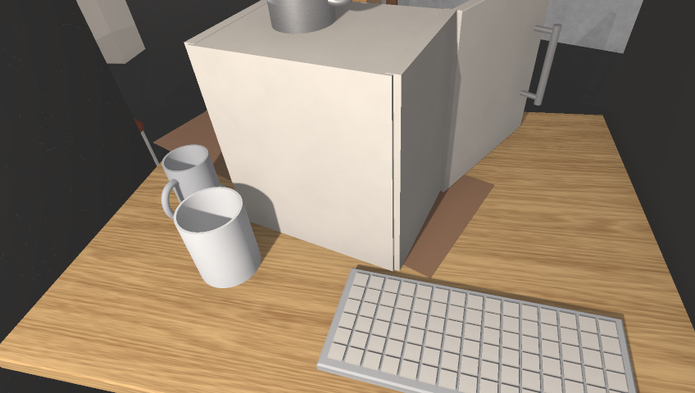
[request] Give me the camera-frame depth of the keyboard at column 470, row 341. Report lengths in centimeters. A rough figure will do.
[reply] 43 centimetres
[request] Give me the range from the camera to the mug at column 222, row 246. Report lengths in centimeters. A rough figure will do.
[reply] 48 centimetres
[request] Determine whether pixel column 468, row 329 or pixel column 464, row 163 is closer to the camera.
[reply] pixel column 468, row 329
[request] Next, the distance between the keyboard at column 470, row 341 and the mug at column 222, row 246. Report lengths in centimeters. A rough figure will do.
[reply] 29 centimetres
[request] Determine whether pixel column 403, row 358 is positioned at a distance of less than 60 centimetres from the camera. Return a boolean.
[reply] true
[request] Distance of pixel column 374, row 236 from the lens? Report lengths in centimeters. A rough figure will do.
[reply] 50 centimetres
